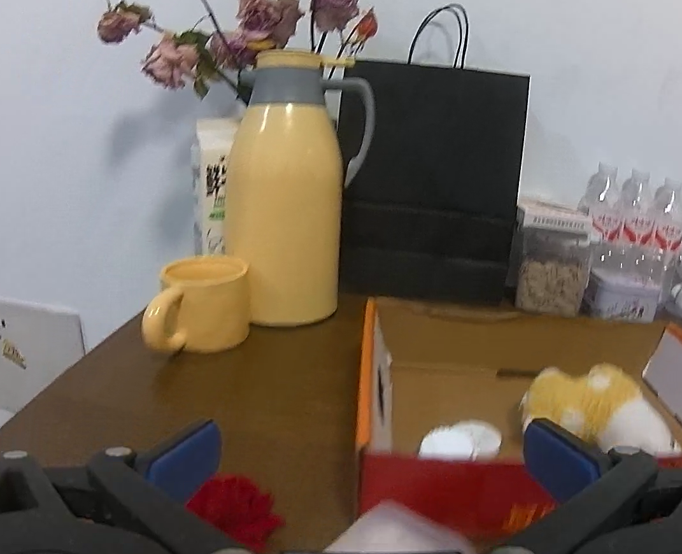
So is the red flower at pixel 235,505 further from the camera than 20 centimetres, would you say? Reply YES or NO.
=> YES
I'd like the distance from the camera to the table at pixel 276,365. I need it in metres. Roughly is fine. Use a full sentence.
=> From where the picture was taken, the table at pixel 276,365 is about 0.46 metres away.
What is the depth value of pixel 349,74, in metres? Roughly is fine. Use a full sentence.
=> Measured from the camera, pixel 349,74 is 0.61 metres away.
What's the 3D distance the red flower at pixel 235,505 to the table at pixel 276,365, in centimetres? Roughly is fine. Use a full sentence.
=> A string stretched from the red flower at pixel 235,505 to the table at pixel 276,365 would measure 22 centimetres.
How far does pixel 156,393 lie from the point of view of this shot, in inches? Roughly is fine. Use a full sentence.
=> From where the picture was taken, pixel 156,393 is about 16 inches away.
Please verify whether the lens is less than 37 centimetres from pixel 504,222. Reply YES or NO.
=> NO
